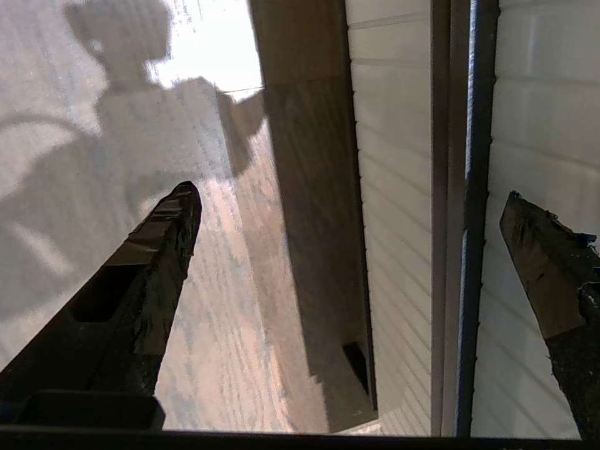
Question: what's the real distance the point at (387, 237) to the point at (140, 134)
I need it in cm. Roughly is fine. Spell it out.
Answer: twenty-four centimetres

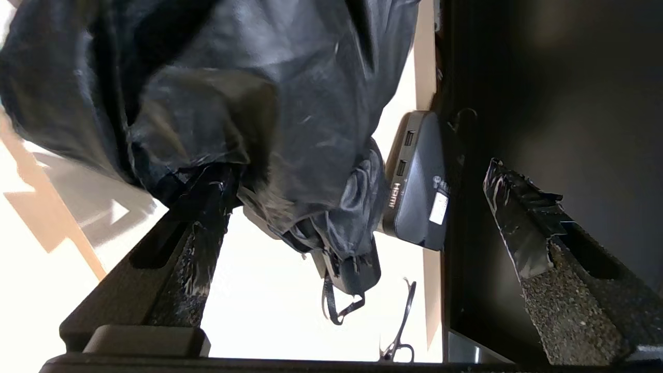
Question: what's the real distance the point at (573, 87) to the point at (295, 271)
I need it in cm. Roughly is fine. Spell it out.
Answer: thirty-one centimetres

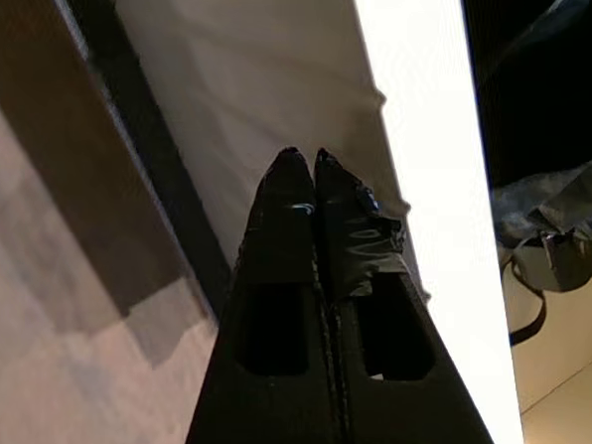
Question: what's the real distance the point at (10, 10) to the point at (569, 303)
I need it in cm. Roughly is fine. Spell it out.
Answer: forty-one centimetres

